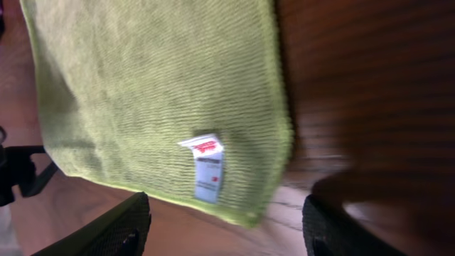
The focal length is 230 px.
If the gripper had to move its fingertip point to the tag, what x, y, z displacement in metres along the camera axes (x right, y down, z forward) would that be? (-0.011, -0.025, 0.026)
